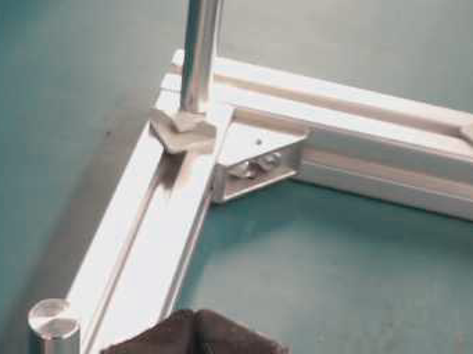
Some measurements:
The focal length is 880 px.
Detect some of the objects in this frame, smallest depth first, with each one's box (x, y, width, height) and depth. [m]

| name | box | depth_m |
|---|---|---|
| metal angle clip | [150, 107, 66, 47] | 0.328 |
| metal angle clip | [212, 121, 96, 83] | 0.341 |

